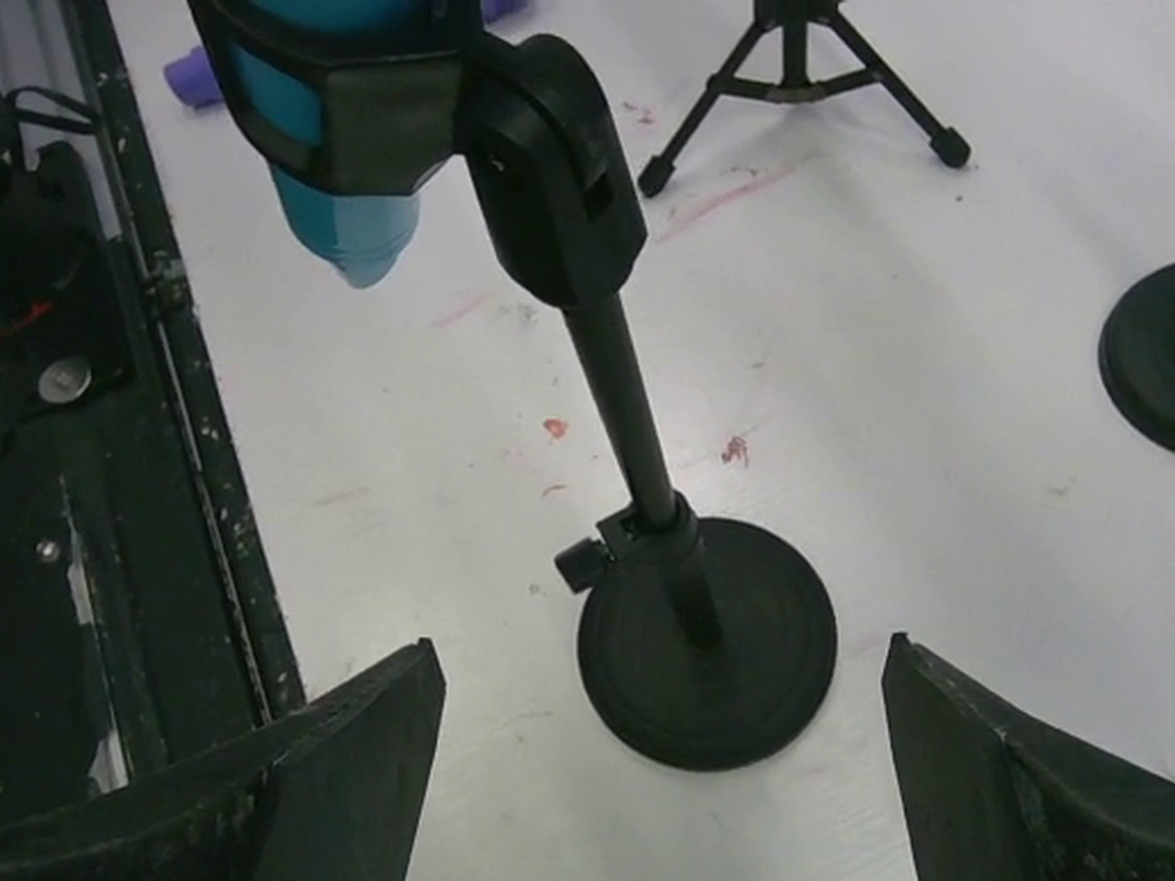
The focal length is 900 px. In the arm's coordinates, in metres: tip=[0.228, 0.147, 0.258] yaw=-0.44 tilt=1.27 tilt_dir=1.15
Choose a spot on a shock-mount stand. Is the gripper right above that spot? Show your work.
Shock-mount stand: pixel (709, 636)
Spot straight below the gripper: (731, 826)
Offset right in the picture ≈ -0.006 m
Offset up in the picture ≈ 0.077 m
Picture right, in the arm's axes = (cos(yaw), sin(yaw)) = (cos(-0.44), sin(-0.44)) = (0.905, -0.426)
Picture up, in the arm's axes = (-sin(yaw), cos(yaw)) = (0.426, 0.905)
Move = offset right * picture right + offset up * picture up = -0.006 * (0.905, -0.426) + 0.077 * (0.426, 0.905) = (0.027, 0.072) m
Goal = tip + move = (0.228, 0.147) + (0.027, 0.072) = (0.255, 0.219) m
Distance to move = sqrt(0.027^2 + 0.072^2) = 0.077 m
Lined up (within 0.02 m)? 0.077 >= 0.02, so no
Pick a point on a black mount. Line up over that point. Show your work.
Black mount: pixel (948, 142)
Spot straight below the gripper: (731, 826)
Offset right in the picture ≈ 0.129 m
Offset up in the picture ≈ 0.349 m
Picture right, in the arm's axes = (cos(yaw), sin(yaw)) = (cos(-0.44), sin(-0.44)) = (0.905, -0.426)
Picture up, in the arm's axes = (-sin(yaw), cos(yaw)) = (0.426, 0.905)
Move = offset right * picture right + offset up * picture up = 0.129 * (0.905, -0.426) + 0.349 * (0.426, 0.905) = (0.265, 0.261) m
Goal = tip + move = (0.228, 0.147) + (0.265, 0.261) = (0.493, 0.408) m
Distance to move = sqrt(0.265^2 + 0.261^2) = 0.372 m
Lined up already (within 0.02 m)? 0.372 >= 0.02, so no
